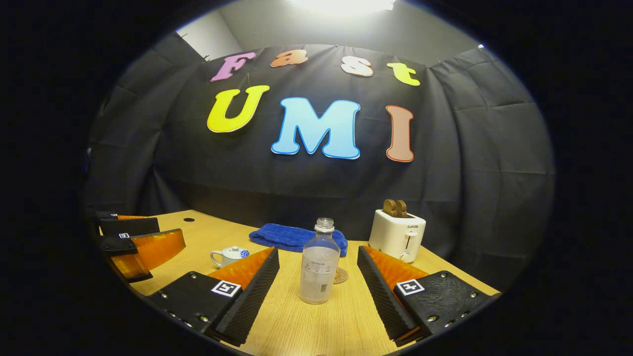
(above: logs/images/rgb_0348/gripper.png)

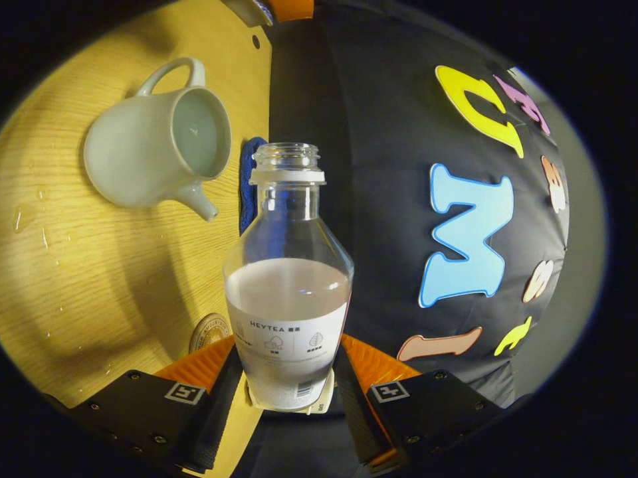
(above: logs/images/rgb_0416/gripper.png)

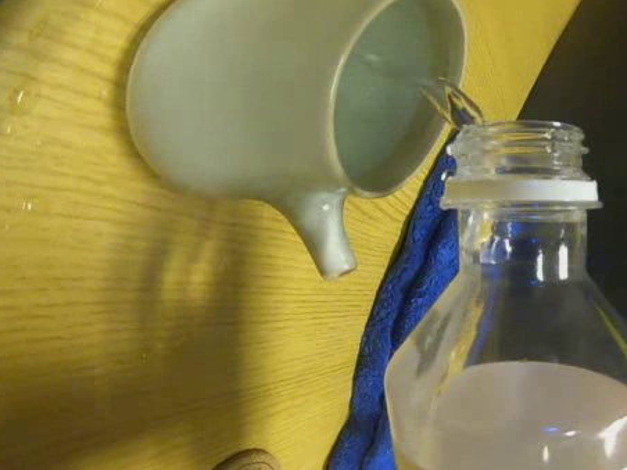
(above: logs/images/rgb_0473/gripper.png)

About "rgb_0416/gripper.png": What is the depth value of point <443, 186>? About 395 mm from the camera.
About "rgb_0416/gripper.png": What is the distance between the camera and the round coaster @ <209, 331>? Its depth is about 200 mm.
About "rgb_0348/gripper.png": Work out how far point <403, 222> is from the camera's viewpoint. It's about 353 mm away.
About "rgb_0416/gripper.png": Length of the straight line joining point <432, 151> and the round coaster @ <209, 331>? It comes to 542 mm.
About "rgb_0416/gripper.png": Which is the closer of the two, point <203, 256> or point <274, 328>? Point <274, 328>.
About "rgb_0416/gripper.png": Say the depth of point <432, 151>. Roughly 378 mm.
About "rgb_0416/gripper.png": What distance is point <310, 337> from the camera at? Depth: 74 mm.
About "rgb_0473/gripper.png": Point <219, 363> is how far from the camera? I'd estimate 203 mm.
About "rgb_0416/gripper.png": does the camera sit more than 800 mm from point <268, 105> Nope
